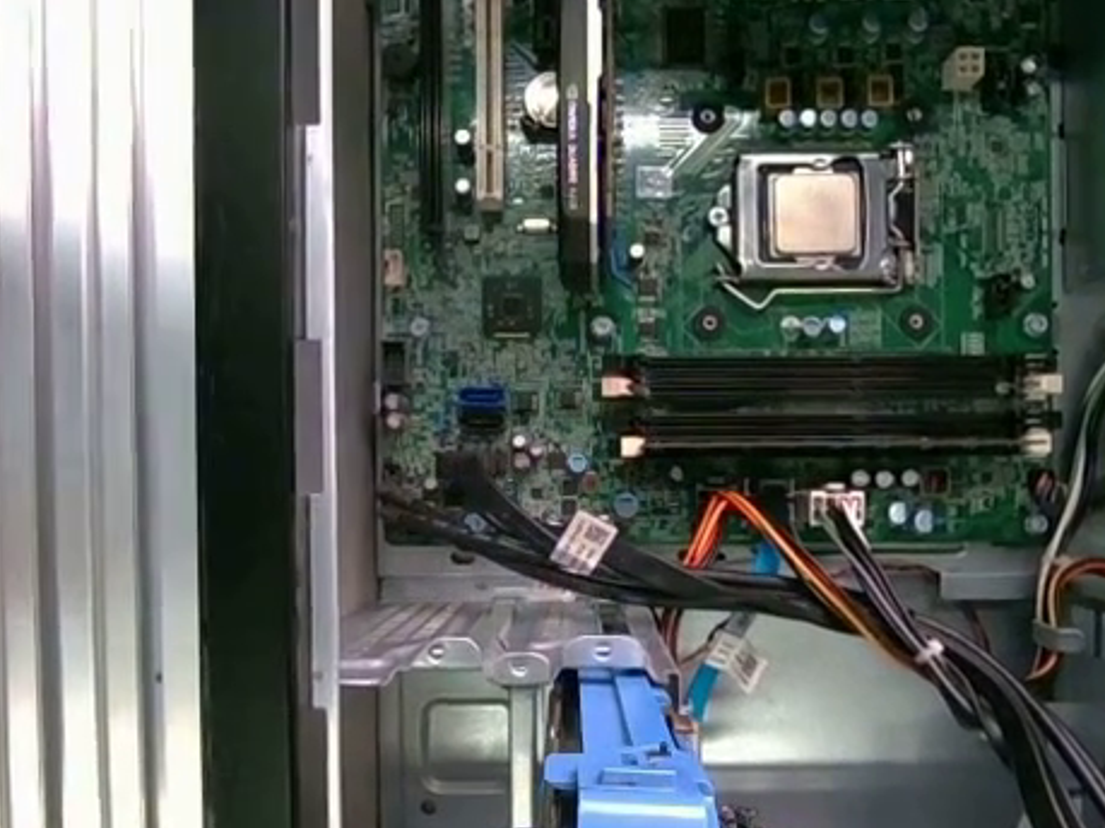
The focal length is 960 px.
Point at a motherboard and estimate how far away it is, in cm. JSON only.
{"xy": [716, 167], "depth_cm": 34.3}
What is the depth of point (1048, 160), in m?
0.342
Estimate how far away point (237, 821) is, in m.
0.191
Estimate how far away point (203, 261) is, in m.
0.190
